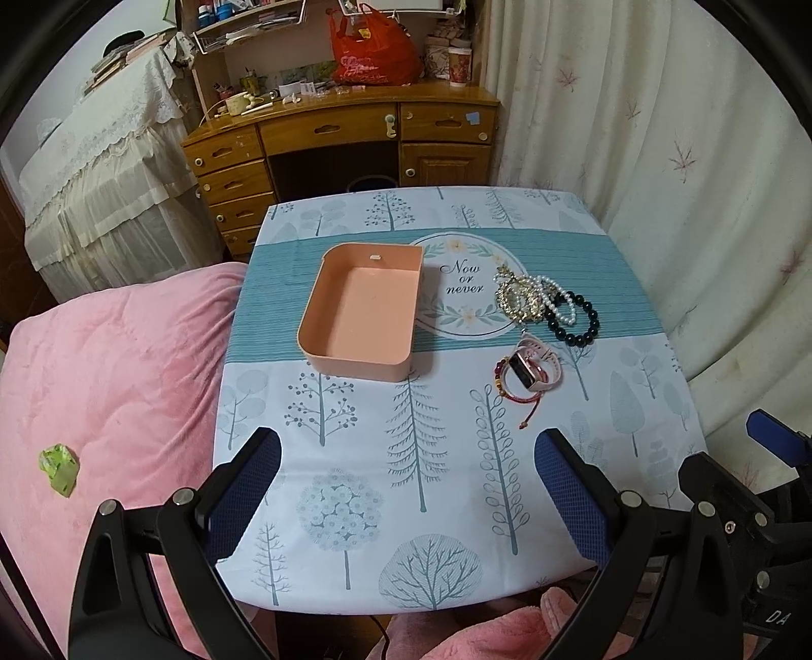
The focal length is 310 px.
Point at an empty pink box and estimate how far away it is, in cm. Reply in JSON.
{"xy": [363, 312], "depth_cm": 40.7}
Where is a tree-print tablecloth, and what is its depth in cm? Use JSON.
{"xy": [406, 457], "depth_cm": 31.1}
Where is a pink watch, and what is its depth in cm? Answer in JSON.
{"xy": [533, 373], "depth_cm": 32.7}
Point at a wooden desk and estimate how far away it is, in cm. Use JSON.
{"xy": [345, 137], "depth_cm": 91.1}
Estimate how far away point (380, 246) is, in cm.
41.1
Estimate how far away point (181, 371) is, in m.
0.52
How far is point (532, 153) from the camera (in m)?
0.69
